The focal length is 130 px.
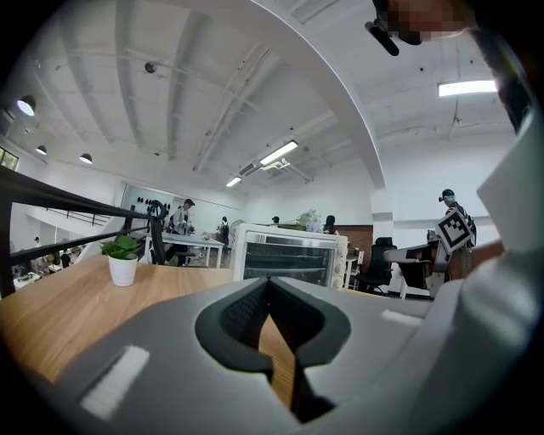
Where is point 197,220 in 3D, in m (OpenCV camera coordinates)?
(-2.998, 0.214, 4.920)

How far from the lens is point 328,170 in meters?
3.56

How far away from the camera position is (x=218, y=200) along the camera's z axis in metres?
5.46

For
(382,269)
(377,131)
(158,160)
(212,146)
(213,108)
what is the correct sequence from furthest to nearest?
(158,160) → (212,146) → (213,108) → (377,131) → (382,269)

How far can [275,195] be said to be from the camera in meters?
5.17

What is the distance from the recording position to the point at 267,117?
2343 mm

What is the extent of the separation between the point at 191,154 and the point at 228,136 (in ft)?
6.87

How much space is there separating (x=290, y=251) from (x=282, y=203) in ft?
14.58

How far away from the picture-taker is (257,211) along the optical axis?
5.89 metres

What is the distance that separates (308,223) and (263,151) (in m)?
3.82

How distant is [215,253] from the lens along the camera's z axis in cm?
440.5

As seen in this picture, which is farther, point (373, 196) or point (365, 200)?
point (365, 200)

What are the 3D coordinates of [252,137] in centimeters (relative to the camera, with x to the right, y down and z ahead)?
(-48.6, -216.0, 319.4)

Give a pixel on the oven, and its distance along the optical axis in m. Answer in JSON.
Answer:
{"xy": [289, 255], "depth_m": 0.414}

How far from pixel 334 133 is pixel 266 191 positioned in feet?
12.17

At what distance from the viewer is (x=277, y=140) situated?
3183mm

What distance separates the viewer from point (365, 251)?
2396mm

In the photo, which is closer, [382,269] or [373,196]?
[382,269]
